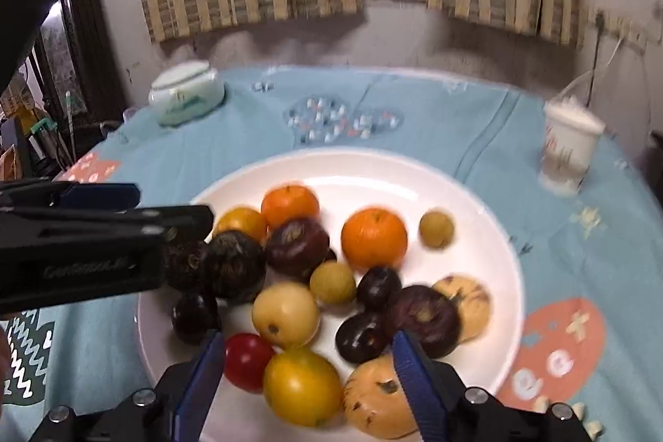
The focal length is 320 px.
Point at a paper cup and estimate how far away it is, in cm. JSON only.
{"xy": [565, 160], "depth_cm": 22.9}
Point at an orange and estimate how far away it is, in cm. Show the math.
Pixel: (373, 234)
Edge pixels: (341, 240), (407, 235)
Apparent span = √((407 - 341)² + (240 - 235)²) = 66 px
True span ≈ 4.4 cm
Distance = focal length · true span / apparent span = 320 · 4.4 / 66 = 21.3 cm
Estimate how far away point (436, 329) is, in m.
0.14
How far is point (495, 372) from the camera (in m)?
0.13
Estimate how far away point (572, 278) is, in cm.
18.3
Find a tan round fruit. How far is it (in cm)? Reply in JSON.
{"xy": [376, 406], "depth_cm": 13.1}
